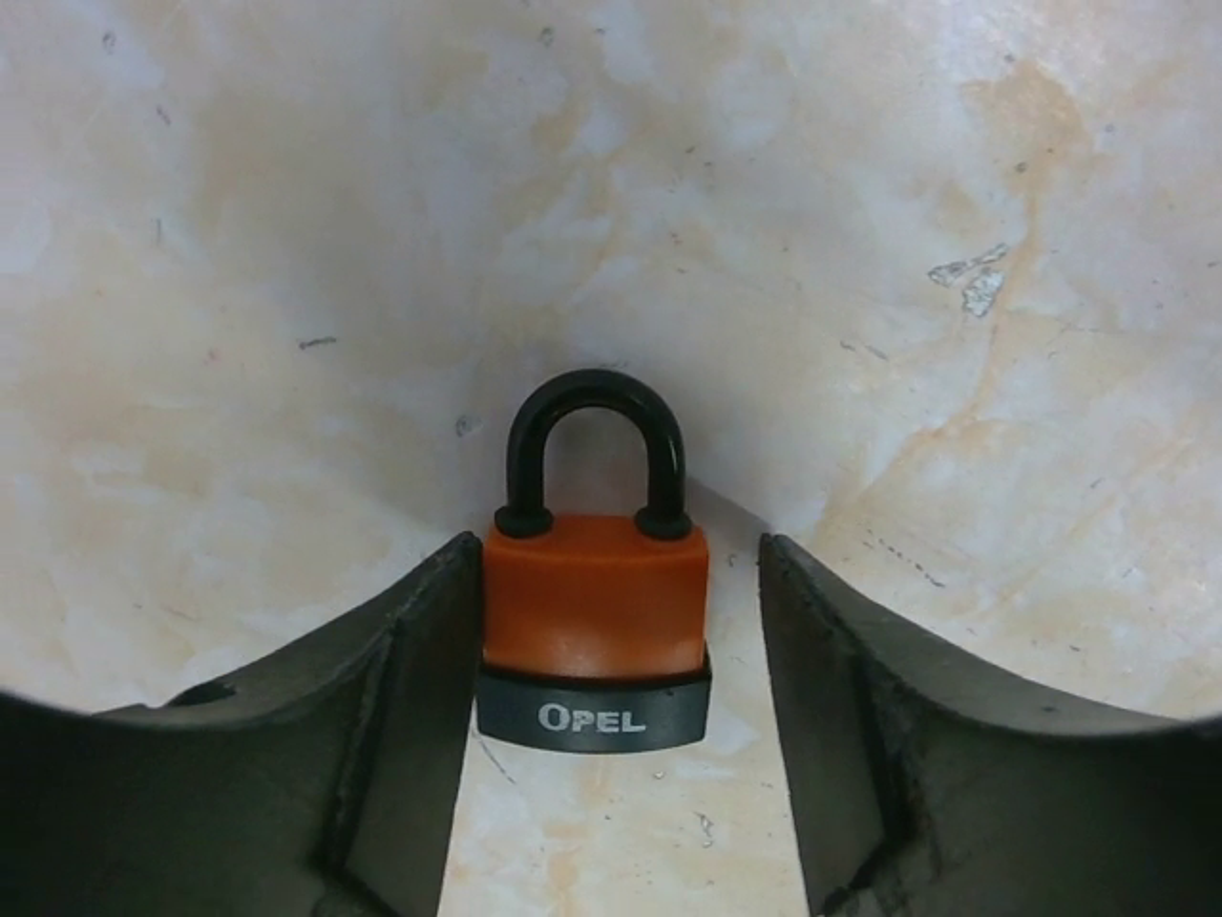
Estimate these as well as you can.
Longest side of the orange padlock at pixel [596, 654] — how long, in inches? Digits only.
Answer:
3
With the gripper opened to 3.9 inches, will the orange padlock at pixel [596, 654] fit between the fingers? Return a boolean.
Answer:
true
